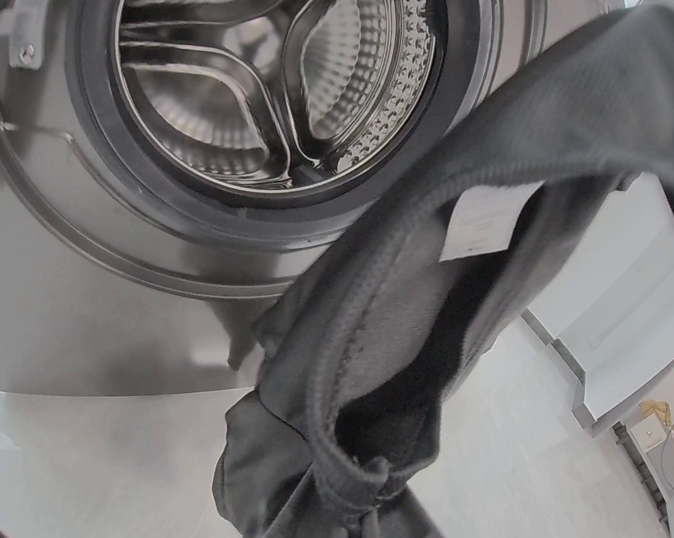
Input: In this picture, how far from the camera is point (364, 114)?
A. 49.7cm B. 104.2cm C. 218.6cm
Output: A. 49.7cm
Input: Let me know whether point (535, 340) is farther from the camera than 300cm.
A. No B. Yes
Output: A. No
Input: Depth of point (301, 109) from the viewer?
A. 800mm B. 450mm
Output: B. 450mm
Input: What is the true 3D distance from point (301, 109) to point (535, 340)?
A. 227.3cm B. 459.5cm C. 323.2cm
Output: A. 227.3cm
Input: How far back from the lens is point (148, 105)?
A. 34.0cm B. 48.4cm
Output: A. 34.0cm
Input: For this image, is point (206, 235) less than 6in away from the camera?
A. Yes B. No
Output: B. No
